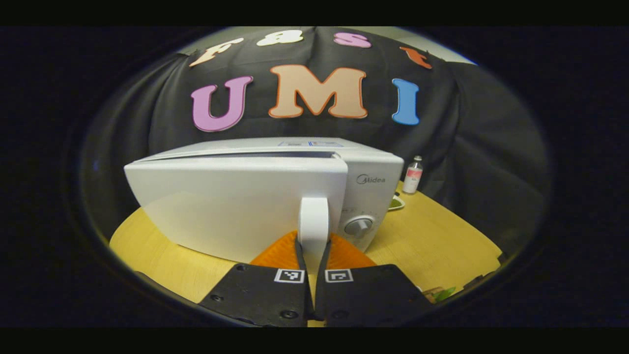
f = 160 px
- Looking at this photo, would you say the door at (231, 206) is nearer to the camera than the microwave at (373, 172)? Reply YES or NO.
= YES
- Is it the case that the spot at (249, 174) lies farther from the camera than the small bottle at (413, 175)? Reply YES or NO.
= NO
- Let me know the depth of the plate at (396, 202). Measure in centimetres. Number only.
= 44.4
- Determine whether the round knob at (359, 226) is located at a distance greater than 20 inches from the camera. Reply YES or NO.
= NO
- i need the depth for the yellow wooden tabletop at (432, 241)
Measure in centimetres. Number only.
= 27.7
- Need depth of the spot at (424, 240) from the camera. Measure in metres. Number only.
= 0.281
